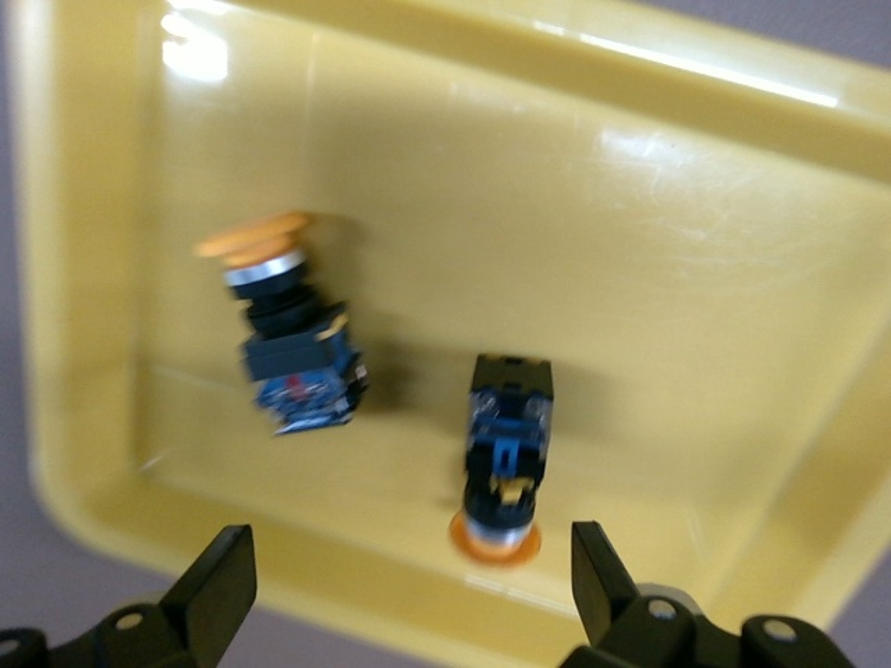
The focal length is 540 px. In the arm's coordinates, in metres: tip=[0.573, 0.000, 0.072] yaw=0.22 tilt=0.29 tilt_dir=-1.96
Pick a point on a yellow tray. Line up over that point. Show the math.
Yellow tray: at (635, 195)
Where the gripper would land: (449, 418)
Offset right in the image ≈ 0.067 m
Offset up in the image ≈ 0.094 m
Image right, in the arm's axes = (cos(yaw), sin(yaw)) = (cos(0.22), sin(0.22)) = (0.976, 0.218)
Image up, in the arm's axes = (-sin(yaw), cos(yaw)) = (-0.218, 0.976)
Move = offset right * image right + offset up * image up = 0.067 * (0.976, 0.218) + 0.094 * (-0.218, 0.976) = (0.045, 0.106) m
New position = tip + move = (0.573, 0.000) + (0.045, 0.106) = (0.618, 0.106) m
Distance to move = sqrt(0.045^2 + 0.106^2) = 0.115 m
Already lined up (within 0.02 m)? 0.115 >= 0.02, so no
